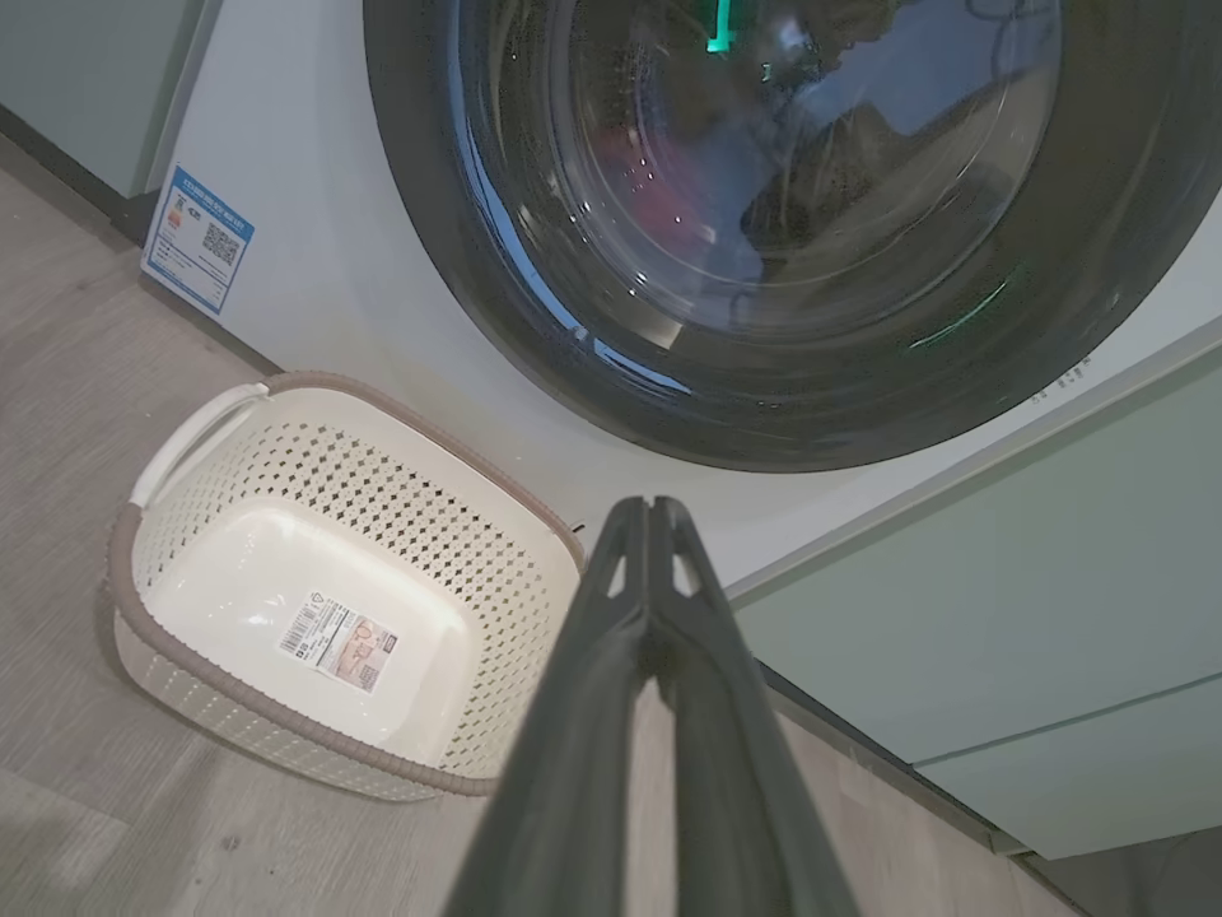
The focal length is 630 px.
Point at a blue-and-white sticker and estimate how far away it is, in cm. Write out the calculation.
Pixel: (203, 233)
Edge pixels: (156, 223), (242, 259)
Size in pixels = sqrt((242 - 156)^2 + (259 - 223)^2) = 93 px
True size ≈ 7.9 cm
Depth = focal length * true size / size in pixels = 630 * 7.9 / 93 = 53.5 cm
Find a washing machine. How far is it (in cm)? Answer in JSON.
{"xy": [746, 250], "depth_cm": 45.2}
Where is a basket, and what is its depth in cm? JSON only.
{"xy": [344, 575], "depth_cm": 54.2}
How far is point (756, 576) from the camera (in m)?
0.681
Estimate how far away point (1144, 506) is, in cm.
51.4
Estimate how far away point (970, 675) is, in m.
0.710
